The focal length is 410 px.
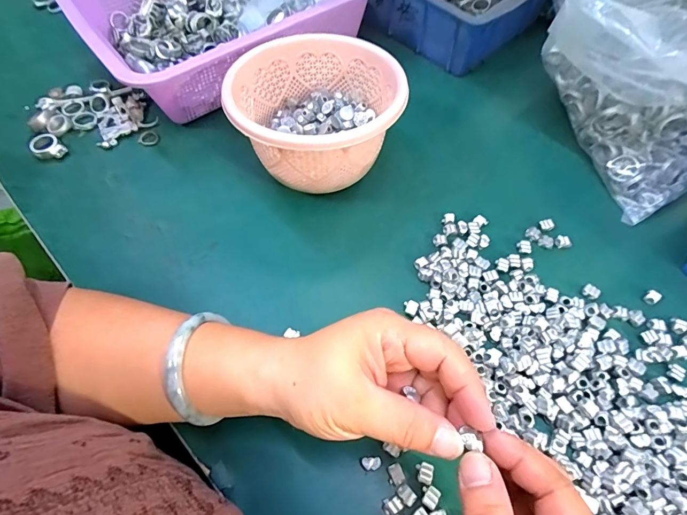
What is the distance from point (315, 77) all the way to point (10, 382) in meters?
0.342

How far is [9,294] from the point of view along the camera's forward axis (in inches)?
8.97

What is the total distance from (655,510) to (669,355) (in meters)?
0.112

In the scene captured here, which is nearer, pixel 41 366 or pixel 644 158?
pixel 41 366

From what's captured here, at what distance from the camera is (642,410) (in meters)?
0.280

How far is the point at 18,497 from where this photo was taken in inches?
5.98

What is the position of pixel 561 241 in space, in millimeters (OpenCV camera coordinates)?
(192, -14, 358)

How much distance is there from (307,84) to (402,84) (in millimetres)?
115

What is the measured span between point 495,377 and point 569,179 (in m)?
0.226

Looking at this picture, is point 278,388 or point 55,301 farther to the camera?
point 55,301

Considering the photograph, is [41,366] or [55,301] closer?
[41,366]

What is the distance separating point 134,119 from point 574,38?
0.426m

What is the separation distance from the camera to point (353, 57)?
1.243 ft

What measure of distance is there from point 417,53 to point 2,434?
0.510m

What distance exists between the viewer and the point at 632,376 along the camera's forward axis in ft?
0.977

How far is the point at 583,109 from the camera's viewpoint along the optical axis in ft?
1.298

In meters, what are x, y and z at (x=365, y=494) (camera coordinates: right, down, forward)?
(0.015, 0.155, 0.265)

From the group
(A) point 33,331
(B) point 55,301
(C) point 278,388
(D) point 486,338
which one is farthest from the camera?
(D) point 486,338

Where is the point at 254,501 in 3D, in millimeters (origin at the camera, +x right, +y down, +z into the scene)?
(-58, 159, 264)

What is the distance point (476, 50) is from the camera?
0.458m

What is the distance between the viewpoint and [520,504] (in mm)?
207

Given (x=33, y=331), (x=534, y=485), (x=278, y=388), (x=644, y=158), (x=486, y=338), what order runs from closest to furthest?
(x=534, y=485) < (x=278, y=388) < (x=33, y=331) < (x=486, y=338) < (x=644, y=158)

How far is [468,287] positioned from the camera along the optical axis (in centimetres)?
33.5
